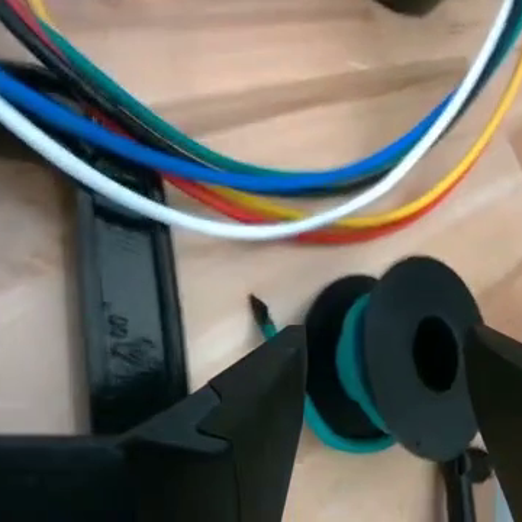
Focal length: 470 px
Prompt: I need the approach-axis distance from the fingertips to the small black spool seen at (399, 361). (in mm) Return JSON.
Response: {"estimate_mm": 33}

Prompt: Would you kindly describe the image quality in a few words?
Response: Fairly well lit but slightly blurry.

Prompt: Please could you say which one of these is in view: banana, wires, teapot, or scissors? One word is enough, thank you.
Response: Wires

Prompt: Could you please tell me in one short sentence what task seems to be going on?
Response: A gripper seems to be reaching for or picking up an item from a wooden surface.

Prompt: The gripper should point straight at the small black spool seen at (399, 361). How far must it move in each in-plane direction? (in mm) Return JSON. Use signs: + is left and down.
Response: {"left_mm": -12, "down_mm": 24}

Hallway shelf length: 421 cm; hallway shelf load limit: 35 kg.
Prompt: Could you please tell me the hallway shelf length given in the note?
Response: The hallway shelf length is given as 421 cm.

